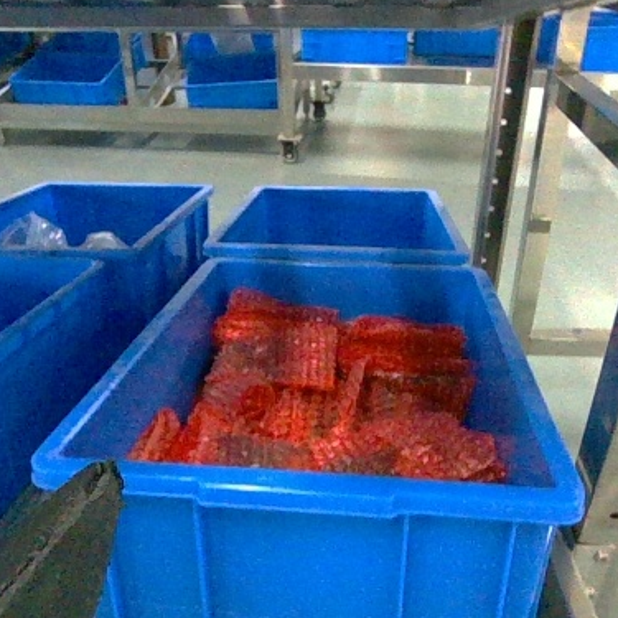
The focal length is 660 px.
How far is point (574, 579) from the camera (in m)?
0.539
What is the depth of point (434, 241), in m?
1.097
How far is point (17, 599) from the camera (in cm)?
7.1
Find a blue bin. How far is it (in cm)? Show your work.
Position in the image: (236, 559)
Opposite edges: (40, 448), (575, 471)
Size in pixels = sqrt((575 - 40)^2 + (471 - 448)^2) = 535 px
Actual size: about 34.6 cm
Distance = focal length * actual size / size in pixels = 660 * 34.6 / 535 = 42.7 cm
